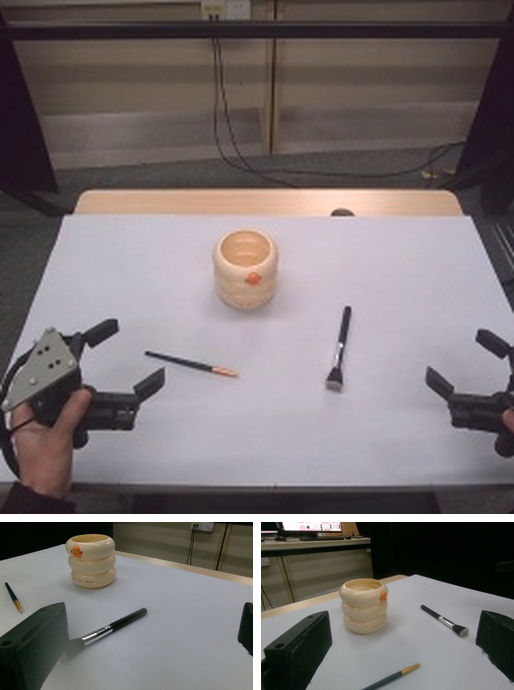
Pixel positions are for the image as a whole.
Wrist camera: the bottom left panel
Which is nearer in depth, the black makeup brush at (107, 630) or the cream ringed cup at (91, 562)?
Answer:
The black makeup brush.
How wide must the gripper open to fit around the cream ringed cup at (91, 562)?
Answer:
About 9.6 cm.
